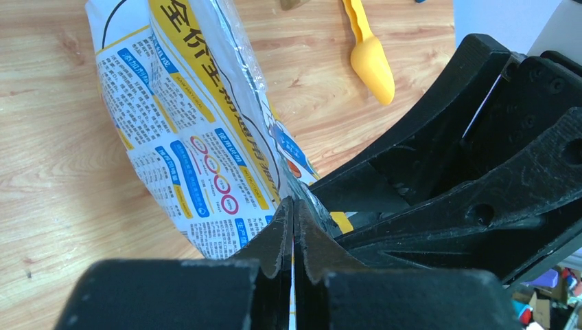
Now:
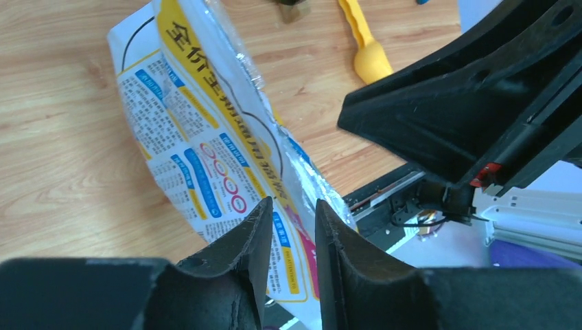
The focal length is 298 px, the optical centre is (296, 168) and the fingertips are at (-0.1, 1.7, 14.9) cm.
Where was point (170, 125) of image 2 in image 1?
[156, 113]
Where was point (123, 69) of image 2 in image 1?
[103, 45]
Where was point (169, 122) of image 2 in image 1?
[155, 110]
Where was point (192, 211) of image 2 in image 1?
[176, 208]
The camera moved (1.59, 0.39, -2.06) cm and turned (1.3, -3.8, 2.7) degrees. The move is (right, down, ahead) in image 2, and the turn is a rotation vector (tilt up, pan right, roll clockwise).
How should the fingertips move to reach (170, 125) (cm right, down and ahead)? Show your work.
Same point in image 1: (156, 113)
Lens distortion: small
With the camera's turn undone = (156, 113) rotated by (-1.3, 3.8, -2.7) degrees = (178, 127)
Shift in x = 178 - 170 = 8 px, too small to triangulate
Estimated depth ≈ 26.8 cm
Right of the camera = (x - centre x) · depth / focal length = (170 - 296) · 26.8 / 298 = -11.3 cm
Down from the camera = (y - centre y) · depth / focal length = (125 - 168) · 26.8 / 298 = -3.9 cm
Offset = (right, down, depth) - fingertips = (-11.3, -3.9, 26.8) - (-0.1, 1.7, 14.9) = (-11.2, -5.6, 11.9) cm
Would closing now pinch that exact spot? no
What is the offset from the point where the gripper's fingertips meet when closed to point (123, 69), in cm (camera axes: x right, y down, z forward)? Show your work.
Same point in image 1: (103, 45)
Lens distortion: small
With the camera's turn undone = (103, 45) rotated by (-1.3, 3.8, -2.7) degrees = (126, 66)
Shift in x = 126 - 123 = 3 px, too small to triangulate
Estimated depth ≈ 25.2 cm
Right of the camera ≈ -14.9 cm
Down from the camera ≈ -8.5 cm
Offset = (right, down, depth) - fingertips = (-14.9, -8.5, 25.2) - (-0.1, 1.7, 14.9) = (-14.8, -10.2, 10.3) cm
Would closing now pinch that exact spot? no
